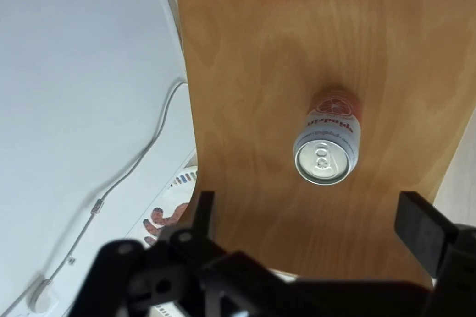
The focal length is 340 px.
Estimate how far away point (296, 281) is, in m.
0.097
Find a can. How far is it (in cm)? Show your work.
Pixel: (327, 140)
Endpoints: (305, 126), (358, 148)
Apparent size = √((358 − 305)² + (148 − 126)²) = 57 px
Actual size ≈ 5.8 cm
Depth = focal length × actual size / apparent size = 340 × 5.8 / 57 = 34.6 cm
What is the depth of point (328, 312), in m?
0.074
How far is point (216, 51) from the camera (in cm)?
43.1
